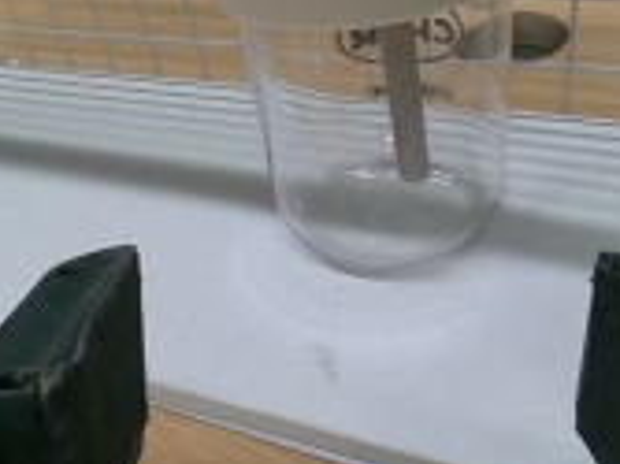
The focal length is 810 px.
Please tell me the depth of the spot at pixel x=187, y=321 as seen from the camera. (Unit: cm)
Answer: roughly 24.2 cm
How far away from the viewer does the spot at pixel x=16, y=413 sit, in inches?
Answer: roughly 2.7 in
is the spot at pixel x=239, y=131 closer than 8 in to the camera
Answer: no
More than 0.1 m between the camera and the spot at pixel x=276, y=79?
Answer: yes
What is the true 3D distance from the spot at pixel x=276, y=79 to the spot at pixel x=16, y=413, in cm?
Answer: roughly 15.1 cm
